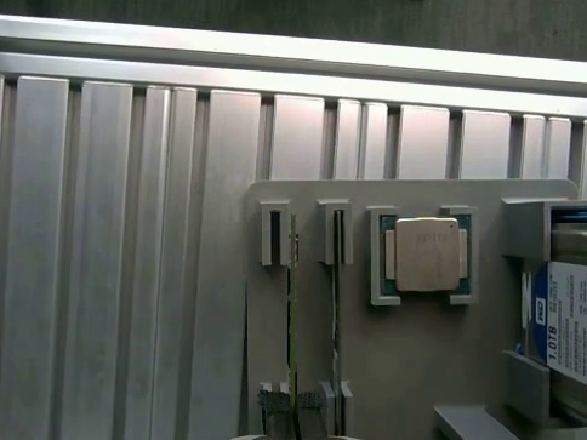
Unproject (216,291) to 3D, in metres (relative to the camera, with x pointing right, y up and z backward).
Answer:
(-0.048, -0.044, -0.294)

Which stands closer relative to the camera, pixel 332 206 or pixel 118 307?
pixel 332 206

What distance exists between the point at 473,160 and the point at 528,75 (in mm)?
65

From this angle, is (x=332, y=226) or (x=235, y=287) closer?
(x=332, y=226)

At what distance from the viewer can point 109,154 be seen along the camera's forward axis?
291 mm

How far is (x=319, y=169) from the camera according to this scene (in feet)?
0.984

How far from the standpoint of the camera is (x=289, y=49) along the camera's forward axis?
11.75 inches

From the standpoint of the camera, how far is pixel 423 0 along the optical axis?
1.175m

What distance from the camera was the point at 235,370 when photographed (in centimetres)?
29.5

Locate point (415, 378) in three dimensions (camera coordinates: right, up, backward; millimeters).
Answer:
(75, -98, -296)

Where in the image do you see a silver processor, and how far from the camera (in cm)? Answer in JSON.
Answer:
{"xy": [425, 255], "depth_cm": 28.2}

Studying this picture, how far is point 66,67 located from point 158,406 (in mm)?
219

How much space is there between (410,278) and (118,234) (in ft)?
0.587

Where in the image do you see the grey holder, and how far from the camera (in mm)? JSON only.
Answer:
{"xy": [415, 356], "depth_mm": 296}

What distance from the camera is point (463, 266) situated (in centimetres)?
28.6

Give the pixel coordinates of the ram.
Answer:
[294,309]

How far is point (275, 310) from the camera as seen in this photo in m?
0.289

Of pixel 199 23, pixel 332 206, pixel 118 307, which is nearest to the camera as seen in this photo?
pixel 332 206

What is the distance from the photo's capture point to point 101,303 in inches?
11.39

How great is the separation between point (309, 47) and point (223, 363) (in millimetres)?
204
